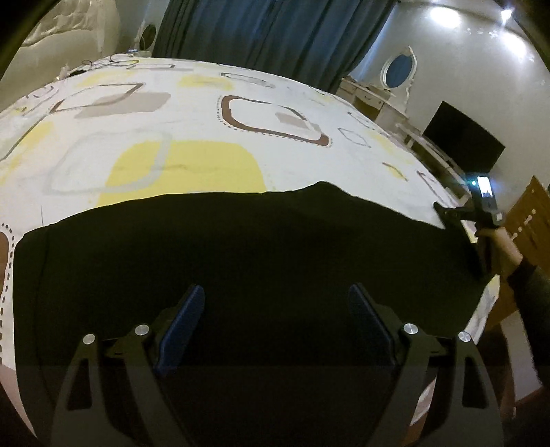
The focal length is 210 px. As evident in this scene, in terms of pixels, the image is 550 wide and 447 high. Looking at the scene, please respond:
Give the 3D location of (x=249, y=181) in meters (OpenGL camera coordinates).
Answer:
(-0.029, 0.050, -0.224)

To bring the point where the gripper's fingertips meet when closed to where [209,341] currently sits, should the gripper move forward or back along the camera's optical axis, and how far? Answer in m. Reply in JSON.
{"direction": "back", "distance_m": 0.031}

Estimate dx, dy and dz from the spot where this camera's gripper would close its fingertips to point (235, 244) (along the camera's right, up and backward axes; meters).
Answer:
(-0.026, 0.024, -0.001)

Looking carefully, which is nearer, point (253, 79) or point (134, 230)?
point (134, 230)

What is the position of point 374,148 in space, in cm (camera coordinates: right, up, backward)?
(31.6, 25.8, -59.4)

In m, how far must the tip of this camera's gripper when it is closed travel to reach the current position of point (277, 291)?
0.009

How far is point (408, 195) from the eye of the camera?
413 mm

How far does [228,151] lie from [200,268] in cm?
18.8

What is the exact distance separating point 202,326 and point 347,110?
1280mm

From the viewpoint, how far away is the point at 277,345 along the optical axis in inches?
4.32

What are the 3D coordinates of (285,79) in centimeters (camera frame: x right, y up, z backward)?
(5.9, 100.5, -117.3)

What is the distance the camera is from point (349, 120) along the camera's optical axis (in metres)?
0.810

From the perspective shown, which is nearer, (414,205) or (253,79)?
(414,205)

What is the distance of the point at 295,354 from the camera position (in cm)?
10.7

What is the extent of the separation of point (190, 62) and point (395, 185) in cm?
130.8

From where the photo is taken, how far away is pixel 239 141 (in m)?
0.286

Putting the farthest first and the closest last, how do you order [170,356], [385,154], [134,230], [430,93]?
[430,93]
[385,154]
[134,230]
[170,356]

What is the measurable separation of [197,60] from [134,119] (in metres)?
2.770

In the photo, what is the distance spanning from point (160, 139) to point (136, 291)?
0.710ft

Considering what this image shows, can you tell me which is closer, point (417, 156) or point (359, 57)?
point (417, 156)

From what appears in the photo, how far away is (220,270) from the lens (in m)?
0.119

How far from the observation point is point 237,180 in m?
0.220

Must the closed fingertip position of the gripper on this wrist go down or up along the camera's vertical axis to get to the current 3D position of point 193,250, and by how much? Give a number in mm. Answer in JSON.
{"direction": "up", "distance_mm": 21}

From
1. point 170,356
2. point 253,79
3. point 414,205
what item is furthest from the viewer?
point 253,79

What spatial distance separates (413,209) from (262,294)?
1.272 ft

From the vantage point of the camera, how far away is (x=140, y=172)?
0.588 ft

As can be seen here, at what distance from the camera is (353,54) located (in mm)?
2281
